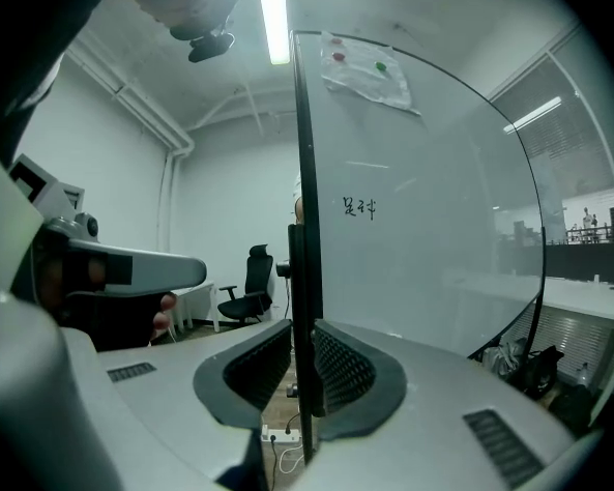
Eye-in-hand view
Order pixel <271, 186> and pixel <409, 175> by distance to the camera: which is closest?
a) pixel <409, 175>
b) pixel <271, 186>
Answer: a
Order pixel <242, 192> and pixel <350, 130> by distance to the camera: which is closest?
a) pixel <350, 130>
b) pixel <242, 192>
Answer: a
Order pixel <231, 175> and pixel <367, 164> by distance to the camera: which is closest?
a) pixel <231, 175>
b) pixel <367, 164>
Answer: b
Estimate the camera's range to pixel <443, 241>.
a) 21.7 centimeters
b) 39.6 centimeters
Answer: a
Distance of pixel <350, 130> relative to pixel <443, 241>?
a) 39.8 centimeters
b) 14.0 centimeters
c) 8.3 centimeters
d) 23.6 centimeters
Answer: d
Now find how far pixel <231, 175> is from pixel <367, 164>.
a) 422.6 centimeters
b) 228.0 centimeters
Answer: b
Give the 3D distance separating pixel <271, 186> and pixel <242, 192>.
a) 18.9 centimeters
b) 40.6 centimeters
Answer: b
